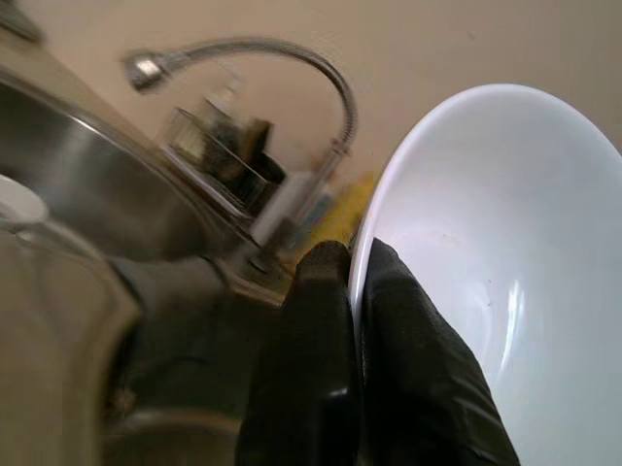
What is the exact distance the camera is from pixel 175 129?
682 mm

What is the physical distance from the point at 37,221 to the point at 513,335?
23.22 inches

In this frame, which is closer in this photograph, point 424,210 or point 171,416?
point 424,210

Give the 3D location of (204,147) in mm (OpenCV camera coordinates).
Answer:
(-172, -131, 634)

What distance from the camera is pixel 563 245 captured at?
0.147m

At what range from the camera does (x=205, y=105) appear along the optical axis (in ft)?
2.113

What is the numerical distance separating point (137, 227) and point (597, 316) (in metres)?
0.581

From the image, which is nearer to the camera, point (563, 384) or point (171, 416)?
point (563, 384)

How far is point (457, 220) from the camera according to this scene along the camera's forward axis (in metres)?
0.144

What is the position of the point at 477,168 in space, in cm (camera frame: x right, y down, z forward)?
(5.7, -2.0, 13.4)

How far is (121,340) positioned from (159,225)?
0.358 m

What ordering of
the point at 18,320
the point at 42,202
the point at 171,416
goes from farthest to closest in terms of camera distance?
the point at 42,202, the point at 171,416, the point at 18,320

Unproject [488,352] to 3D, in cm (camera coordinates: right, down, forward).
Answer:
(6.8, 4.8, 15.0)

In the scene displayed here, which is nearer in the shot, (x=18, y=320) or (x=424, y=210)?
(x=424, y=210)

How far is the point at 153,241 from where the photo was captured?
1.906 feet

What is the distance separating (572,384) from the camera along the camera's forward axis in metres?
0.145

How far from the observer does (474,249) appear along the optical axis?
149mm

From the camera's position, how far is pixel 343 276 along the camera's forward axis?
7.5 centimetres

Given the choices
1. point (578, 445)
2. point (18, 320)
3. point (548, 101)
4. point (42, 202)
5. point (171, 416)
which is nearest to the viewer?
point (548, 101)

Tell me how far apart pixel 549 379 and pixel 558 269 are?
0.137 feet

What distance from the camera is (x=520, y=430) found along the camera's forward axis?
0.464 ft

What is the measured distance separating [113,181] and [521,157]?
0.600m

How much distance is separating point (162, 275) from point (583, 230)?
301mm
